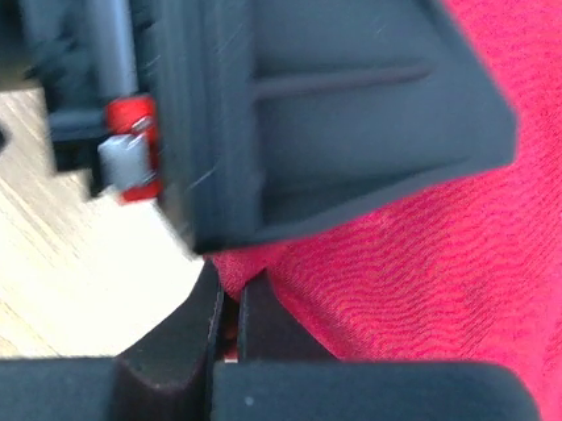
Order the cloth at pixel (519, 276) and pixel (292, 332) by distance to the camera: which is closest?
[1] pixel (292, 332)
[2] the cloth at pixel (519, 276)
1
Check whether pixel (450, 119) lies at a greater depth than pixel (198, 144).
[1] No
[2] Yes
2
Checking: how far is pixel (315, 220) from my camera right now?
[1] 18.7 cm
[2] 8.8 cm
2
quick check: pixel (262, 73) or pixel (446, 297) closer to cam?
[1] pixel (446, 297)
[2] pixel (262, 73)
2
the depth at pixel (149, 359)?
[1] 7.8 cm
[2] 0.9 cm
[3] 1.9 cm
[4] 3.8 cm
1
